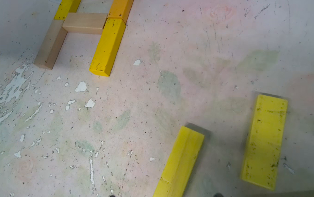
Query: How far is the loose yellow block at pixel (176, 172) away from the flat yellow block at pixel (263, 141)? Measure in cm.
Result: Approx. 9.7 centimeters.
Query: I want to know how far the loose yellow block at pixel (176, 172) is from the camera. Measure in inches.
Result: Approx. 6.7 inches.
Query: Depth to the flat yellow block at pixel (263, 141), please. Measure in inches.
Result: Approx. 6.3 inches.
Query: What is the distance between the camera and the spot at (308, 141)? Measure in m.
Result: Approx. 0.160 meters.
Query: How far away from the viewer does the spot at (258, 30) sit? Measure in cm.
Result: Approx. 21.7 centimeters.
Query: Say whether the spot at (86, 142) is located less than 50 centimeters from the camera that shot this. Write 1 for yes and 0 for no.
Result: 1
